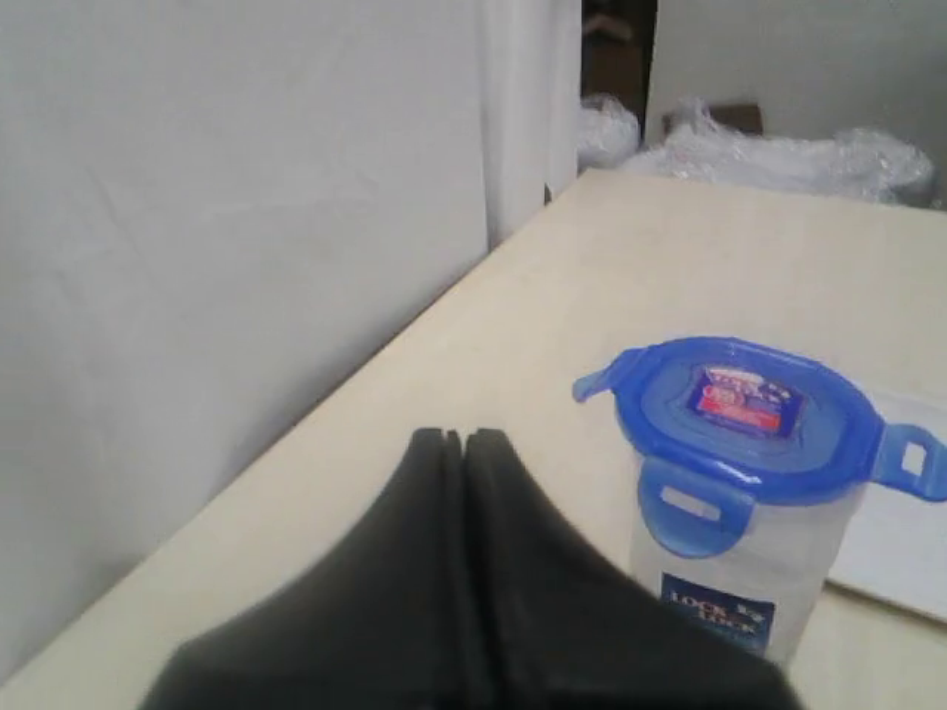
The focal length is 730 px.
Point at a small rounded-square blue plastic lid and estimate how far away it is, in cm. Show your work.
Position in the image: (758, 417)
Edges: (614, 362), (872, 465)
Size in pixels = √((872 - 614)² + (465 - 362)²) = 278 px
Actual size ≈ 9.1 cm
Distance = focal length · actual size / size in pixels = 730 · 9.1 / 278 = 23.9 cm
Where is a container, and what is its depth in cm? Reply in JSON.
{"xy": [761, 447], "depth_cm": 23.4}
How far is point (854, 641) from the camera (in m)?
0.364
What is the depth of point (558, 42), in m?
0.793
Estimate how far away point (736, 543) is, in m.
0.218
